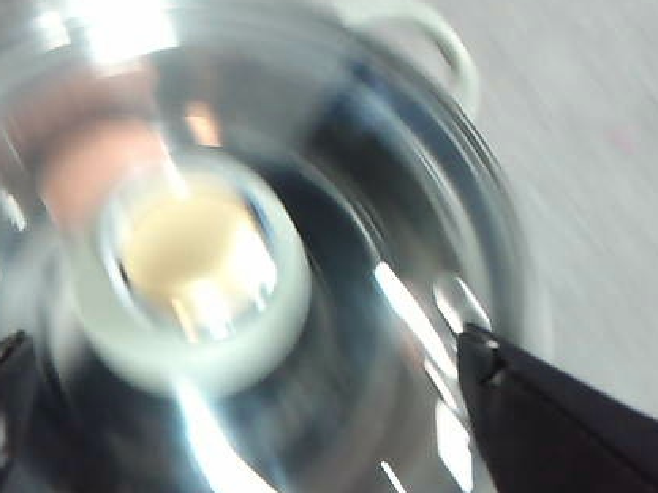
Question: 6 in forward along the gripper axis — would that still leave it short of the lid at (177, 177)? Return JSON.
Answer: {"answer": false}

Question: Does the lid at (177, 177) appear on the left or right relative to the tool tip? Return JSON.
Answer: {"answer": "left"}

